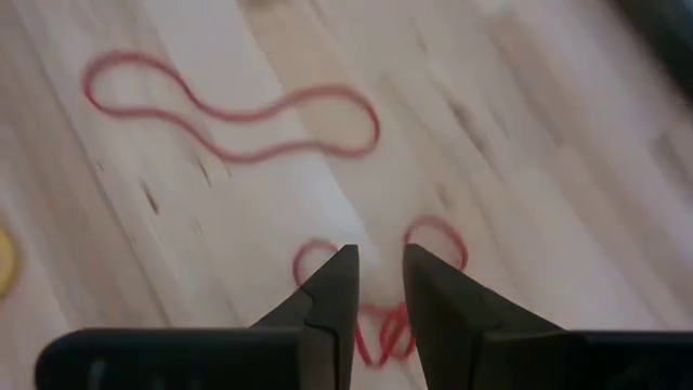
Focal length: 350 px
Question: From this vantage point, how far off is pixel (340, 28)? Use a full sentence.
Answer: Pixel (340, 28) appears at a camera distance of 19.9 centimeters.

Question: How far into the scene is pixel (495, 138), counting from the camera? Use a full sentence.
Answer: From where the picture was taken, pixel (495, 138) is about 19.8 centimeters away.

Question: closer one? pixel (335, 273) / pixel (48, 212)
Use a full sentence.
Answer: Of pixel (335, 273) and pixel (48, 212), the lower depth value goes to pixel (335, 273).

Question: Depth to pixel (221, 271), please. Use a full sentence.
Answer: Seen from the camera, pixel (221, 271) lies at a depth of 16.0 centimeters.

